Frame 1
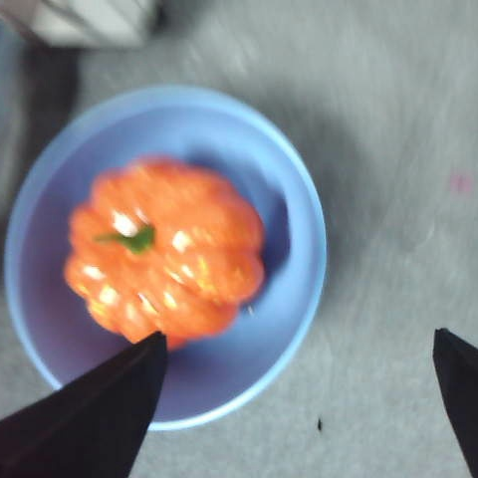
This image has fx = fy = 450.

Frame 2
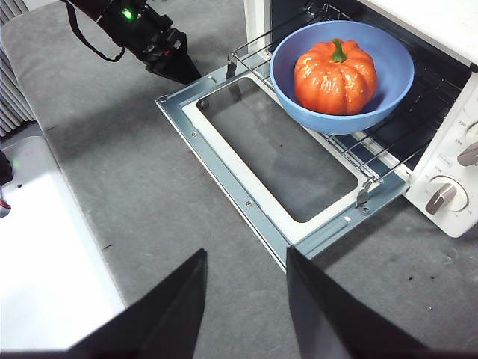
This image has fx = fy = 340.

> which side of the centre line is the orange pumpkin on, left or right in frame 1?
Left
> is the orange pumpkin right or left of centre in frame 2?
Right
